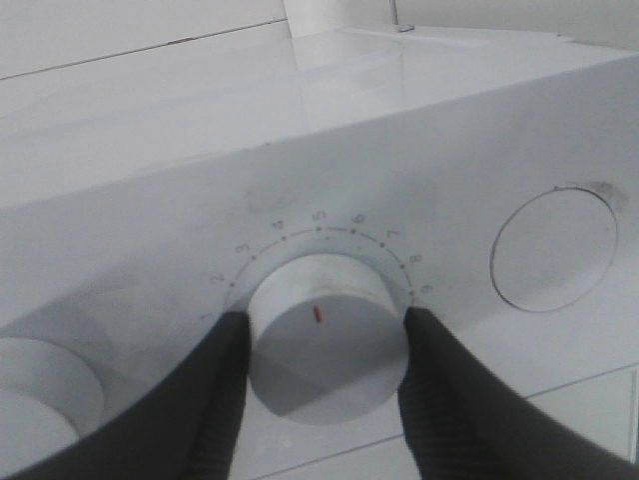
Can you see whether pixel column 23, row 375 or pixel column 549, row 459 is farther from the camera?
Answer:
pixel column 23, row 375
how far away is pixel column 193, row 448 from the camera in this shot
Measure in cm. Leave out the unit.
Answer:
6.4
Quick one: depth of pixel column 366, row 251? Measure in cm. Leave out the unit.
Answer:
11.8
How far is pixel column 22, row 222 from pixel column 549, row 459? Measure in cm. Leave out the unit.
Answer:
10.6
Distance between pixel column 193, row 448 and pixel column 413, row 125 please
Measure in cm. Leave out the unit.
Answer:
7.6
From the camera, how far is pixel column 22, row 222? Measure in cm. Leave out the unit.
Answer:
10.7
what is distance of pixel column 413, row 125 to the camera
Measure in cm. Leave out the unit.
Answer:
10.9
